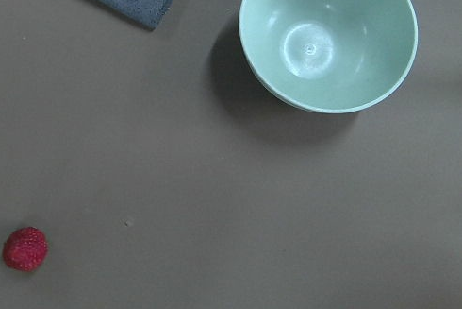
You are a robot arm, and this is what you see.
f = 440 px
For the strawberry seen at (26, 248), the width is 3.2 centimeters.
